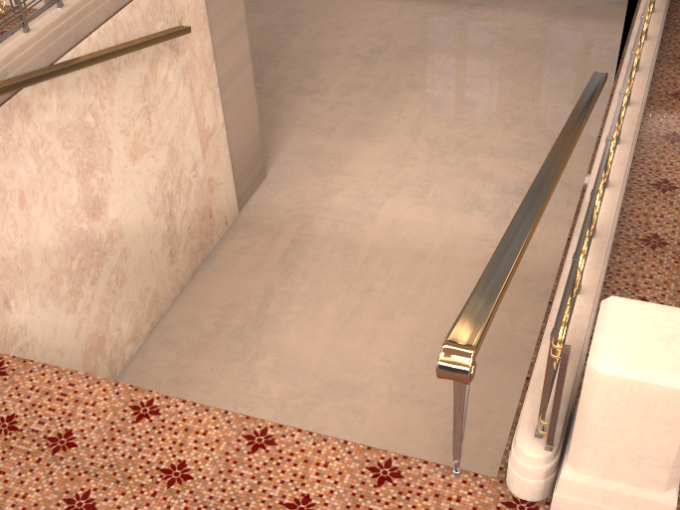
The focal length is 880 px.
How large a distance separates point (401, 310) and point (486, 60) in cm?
554

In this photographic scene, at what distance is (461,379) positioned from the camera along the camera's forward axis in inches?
117

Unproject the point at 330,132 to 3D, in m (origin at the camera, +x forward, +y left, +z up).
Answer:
(11.60, 0.12, 1.57)

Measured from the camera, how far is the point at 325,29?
14057 mm

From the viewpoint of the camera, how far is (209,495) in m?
3.50

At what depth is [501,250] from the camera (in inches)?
148

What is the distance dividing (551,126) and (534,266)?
2879 millimetres

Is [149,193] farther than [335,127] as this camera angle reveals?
No

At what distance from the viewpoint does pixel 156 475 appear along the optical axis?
3592 millimetres

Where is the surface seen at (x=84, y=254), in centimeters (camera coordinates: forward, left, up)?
(743, 217, 0)

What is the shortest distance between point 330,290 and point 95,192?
2.70m

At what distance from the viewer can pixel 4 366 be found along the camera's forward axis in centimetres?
416

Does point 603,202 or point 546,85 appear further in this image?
point 546,85

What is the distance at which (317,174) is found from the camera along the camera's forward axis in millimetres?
10836

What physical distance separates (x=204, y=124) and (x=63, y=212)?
7.87 ft

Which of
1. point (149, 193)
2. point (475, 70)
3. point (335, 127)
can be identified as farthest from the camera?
point (475, 70)

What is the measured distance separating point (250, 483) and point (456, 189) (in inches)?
288

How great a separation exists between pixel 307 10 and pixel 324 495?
1222cm

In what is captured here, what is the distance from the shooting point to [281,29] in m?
14.2

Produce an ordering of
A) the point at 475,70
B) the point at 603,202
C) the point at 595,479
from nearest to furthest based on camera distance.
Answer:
the point at 595,479
the point at 603,202
the point at 475,70

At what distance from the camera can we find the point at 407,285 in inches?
358

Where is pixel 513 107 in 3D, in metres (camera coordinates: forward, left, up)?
(11.85, -2.29, 1.93)

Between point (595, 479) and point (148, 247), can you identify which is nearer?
point (595, 479)
